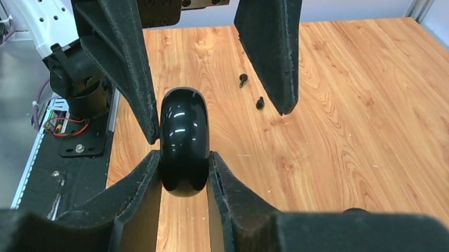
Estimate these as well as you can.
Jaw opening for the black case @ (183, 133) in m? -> 0.02
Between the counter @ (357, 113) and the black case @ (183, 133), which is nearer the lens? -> black case
